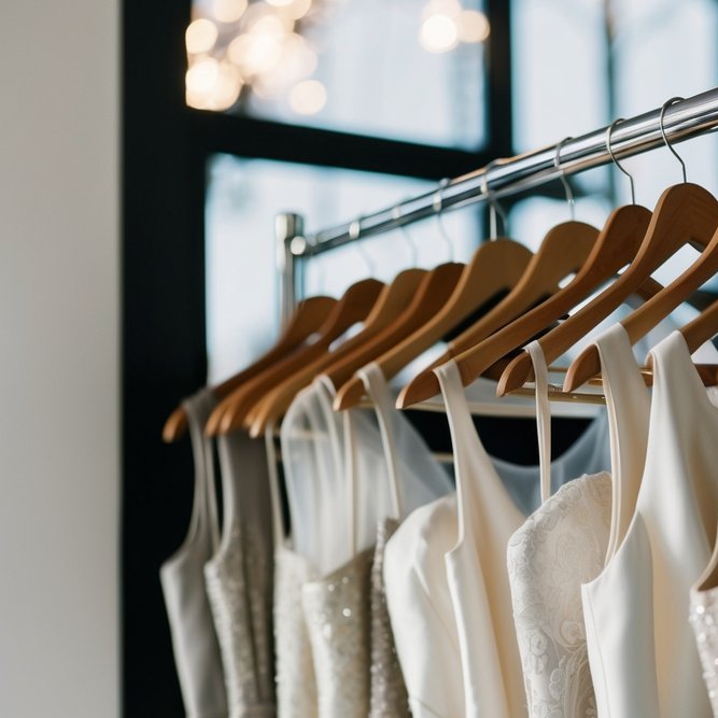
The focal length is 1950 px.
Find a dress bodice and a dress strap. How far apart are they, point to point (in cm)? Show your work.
Dress bodice: pixel (653, 618), depth ≈ 146.4 cm
Dress strap: pixel (624, 426), depth ≈ 152.3 cm
Gap in the image plane ≈ 14.7 cm
Depth gap = 152.3 - 146.4 = 5.9 cm
Total distance = √(gap in the image plane² + depth gap²) = √(14.7² + 5.9²) = 15.8 cm
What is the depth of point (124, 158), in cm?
215.9
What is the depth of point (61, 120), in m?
2.112
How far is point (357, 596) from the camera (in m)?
1.796
